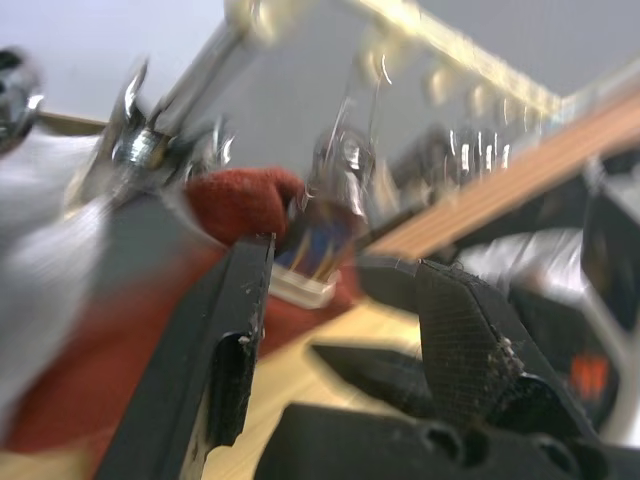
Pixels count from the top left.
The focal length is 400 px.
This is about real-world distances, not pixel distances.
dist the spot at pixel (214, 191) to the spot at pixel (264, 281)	3.4 cm
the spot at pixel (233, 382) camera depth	6.5 cm
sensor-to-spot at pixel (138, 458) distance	4.6 cm
